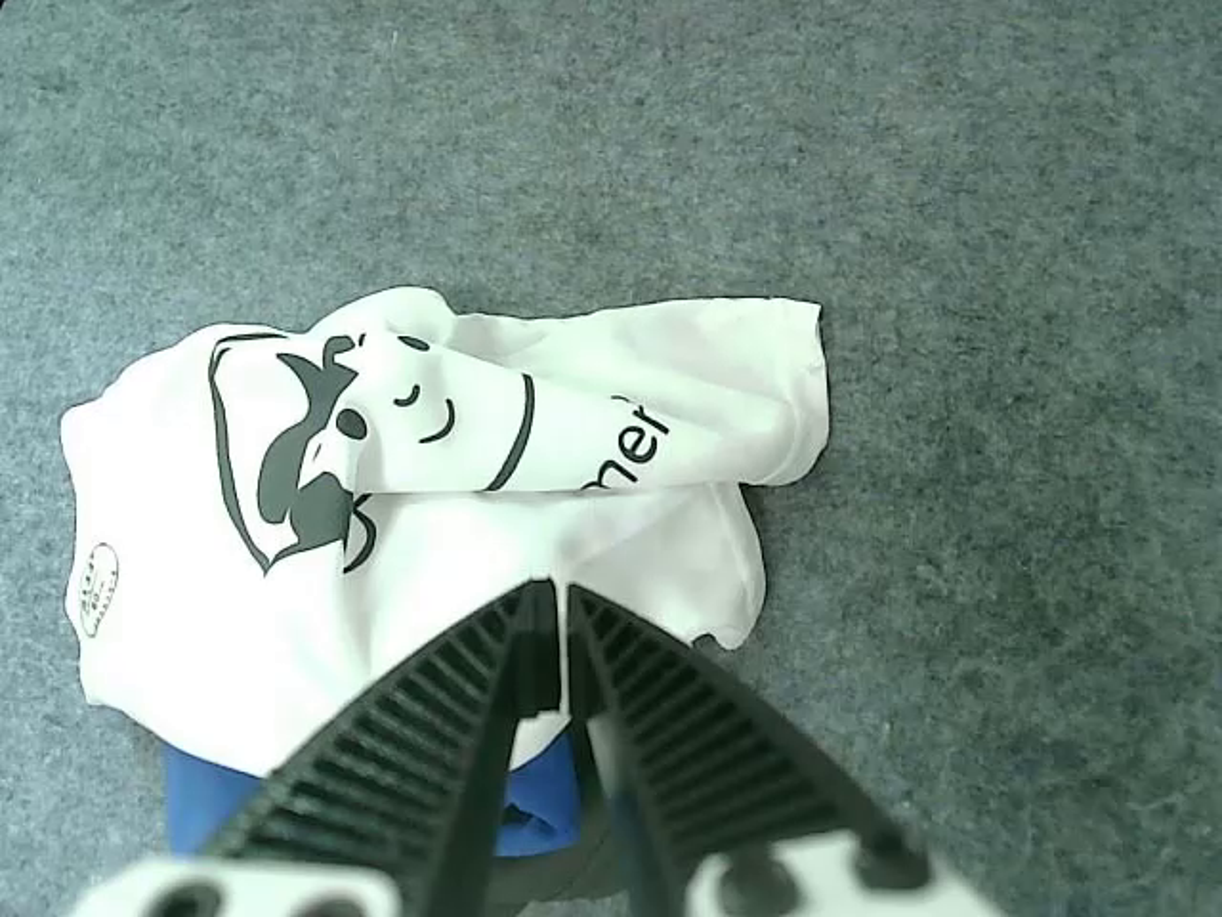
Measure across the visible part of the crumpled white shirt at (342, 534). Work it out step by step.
Physical size ≈ 26.2 cm
Edge pixels: (78, 633), (824, 356)
Apparent size = √((824 - 78)² + (633 - 356)²) = 796 px
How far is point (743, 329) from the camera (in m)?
0.310
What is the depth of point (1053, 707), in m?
0.286
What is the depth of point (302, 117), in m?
0.365
